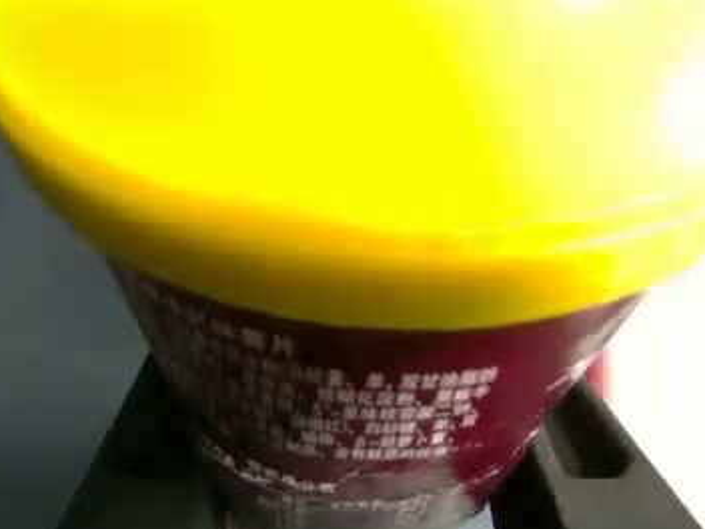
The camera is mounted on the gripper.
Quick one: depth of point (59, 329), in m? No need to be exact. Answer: 0.28 m
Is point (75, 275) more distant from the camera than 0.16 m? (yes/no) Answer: yes
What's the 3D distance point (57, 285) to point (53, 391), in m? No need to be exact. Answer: 0.05 m
